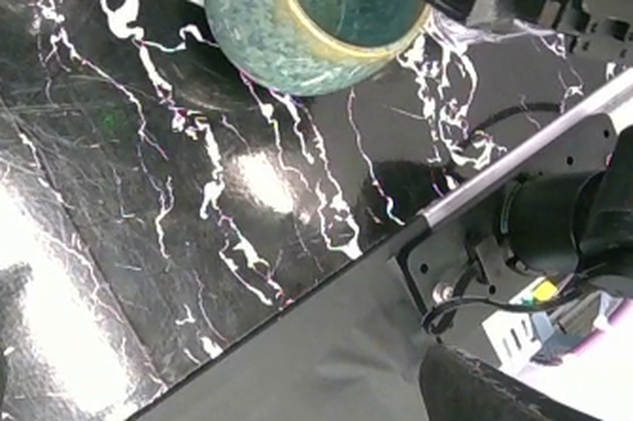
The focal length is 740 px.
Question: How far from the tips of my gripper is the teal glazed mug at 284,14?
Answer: 222 mm

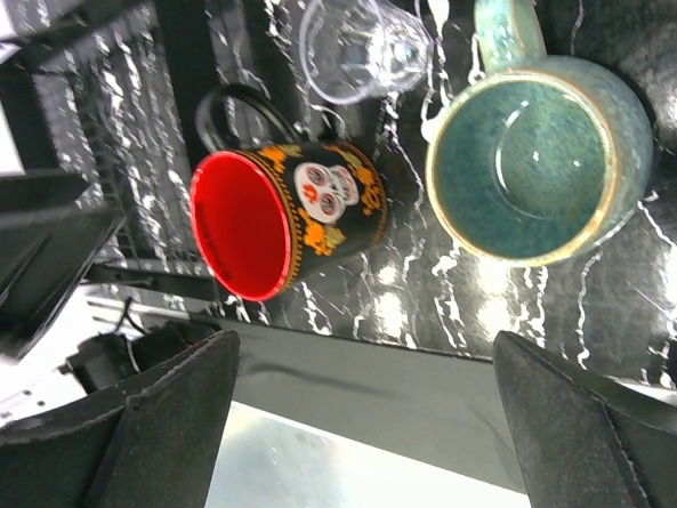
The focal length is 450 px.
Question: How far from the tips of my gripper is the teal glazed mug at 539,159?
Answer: 192 mm

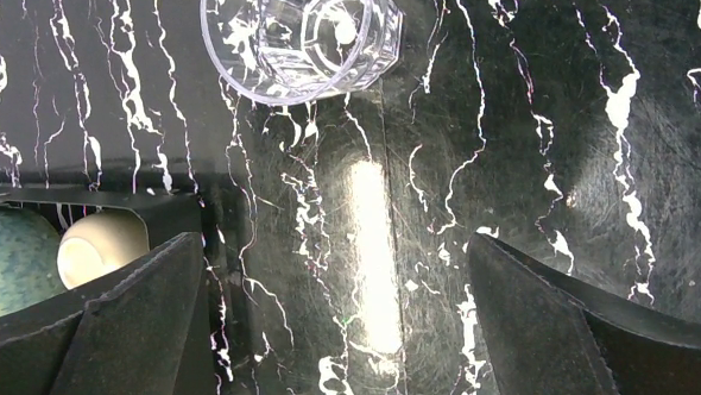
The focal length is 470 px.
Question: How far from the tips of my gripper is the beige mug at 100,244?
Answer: 197 mm

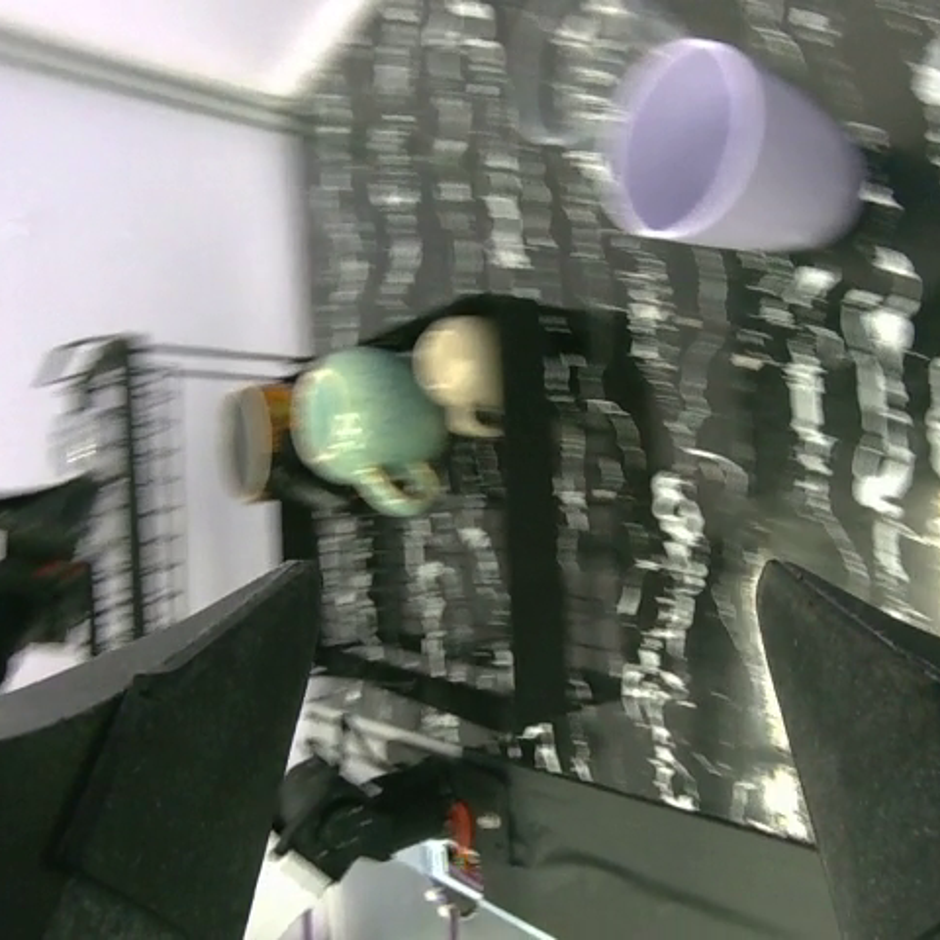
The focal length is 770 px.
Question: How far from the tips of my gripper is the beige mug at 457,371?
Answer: 366 mm

